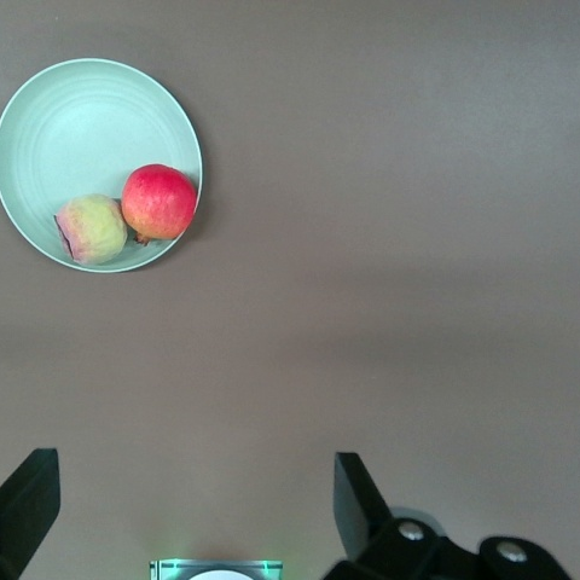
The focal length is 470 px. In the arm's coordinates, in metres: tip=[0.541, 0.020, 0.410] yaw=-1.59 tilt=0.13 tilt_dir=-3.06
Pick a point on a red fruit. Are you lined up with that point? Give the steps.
Red fruit: at (158, 202)
Spot straight below the gripper: (215, 261)
Gap right in the picture ≈ -0.056 m
Gap up in the picture ≈ 0.072 m
Picture right, in the arm's axes = (cos(yaw), sin(yaw)) = (cos(-1.59), sin(-1.59)) = (-0.019, -1.000)
Picture up, in the arm's axes = (-sin(yaw), cos(yaw)) = (1.000, -0.019)
Move = gap right * picture right + gap up * picture up = -0.056 * (-0.019, -1.000) + 0.072 * (1.000, -0.019) = (0.073, 0.055) m
Goal = tip + move = (0.541, 0.020) + (0.073, 0.055) = (0.614, 0.075) m
Distance to move = sqrt(0.073^2 + 0.055^2) = 0.091 m
Lined up (within 0.02 m)? 0.091 >= 0.02, so no
